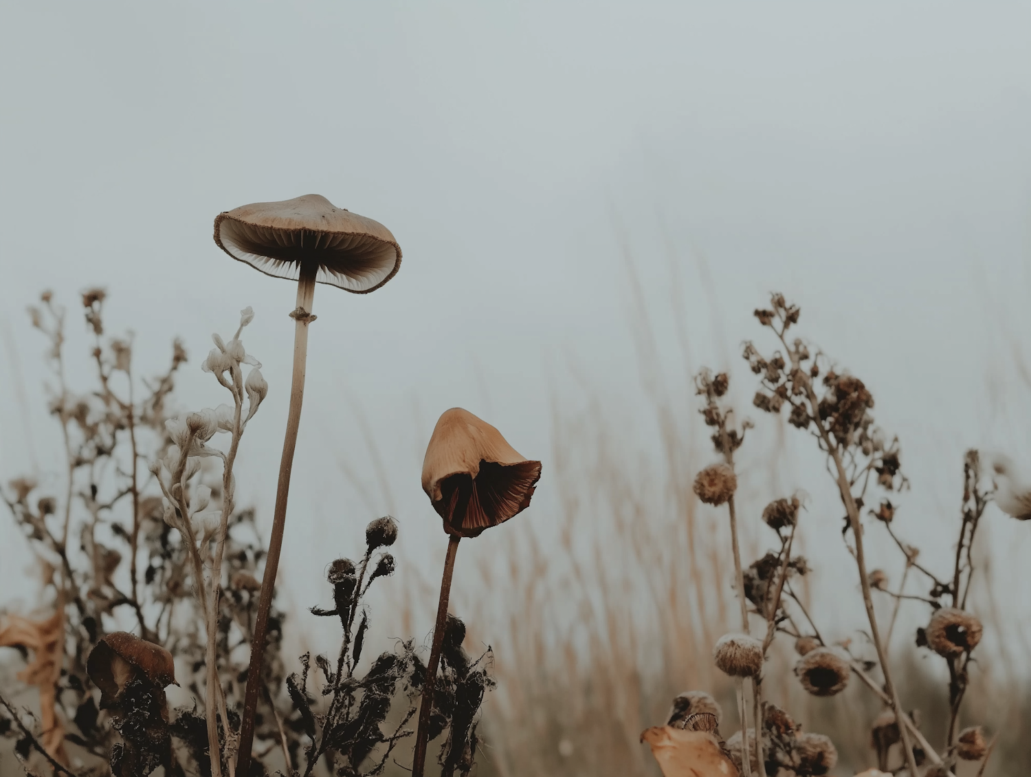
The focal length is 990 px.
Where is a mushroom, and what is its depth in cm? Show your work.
Position in the image: (305, 260)
Endpoints: (243, 772), (313, 194)
Size in pixels = √((313 - 243)² + (772 - 194)²) = 582 px
Real size ≈ 11.7 cm
Depth = focal length × real size / size in pixels = 990 × 11.7 / 582 = 19.9 cm
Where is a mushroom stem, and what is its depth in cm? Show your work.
Position in the image: (282, 510)
Endpoints: (245, 774), (311, 262)
Size in pixels = √((311 - 245)² + (774 - 262)²) = 516 px
Real size ≈ 10.0 cm
Depth = focal length × real size / size in pixels = 990 × 10.0 / 516 = 19.2 cm
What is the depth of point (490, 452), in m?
0.183
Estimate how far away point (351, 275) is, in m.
0.222
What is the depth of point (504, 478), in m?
0.198
